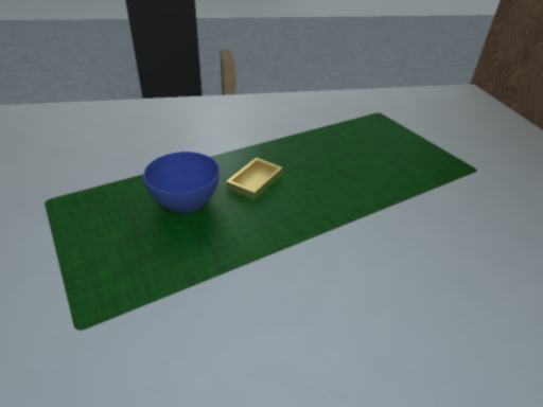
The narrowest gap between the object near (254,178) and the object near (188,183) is 2.3 cm.
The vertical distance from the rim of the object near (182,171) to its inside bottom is 4.5 cm.
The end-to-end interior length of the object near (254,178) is 7.0 cm.
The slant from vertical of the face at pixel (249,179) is 89 degrees.
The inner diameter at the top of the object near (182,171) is 9.5 cm.
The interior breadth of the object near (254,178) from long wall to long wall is 4.1 cm.
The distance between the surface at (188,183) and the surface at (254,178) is 9.8 cm.
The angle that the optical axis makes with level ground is 39 degrees.
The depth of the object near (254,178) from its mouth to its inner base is 1.0 cm.
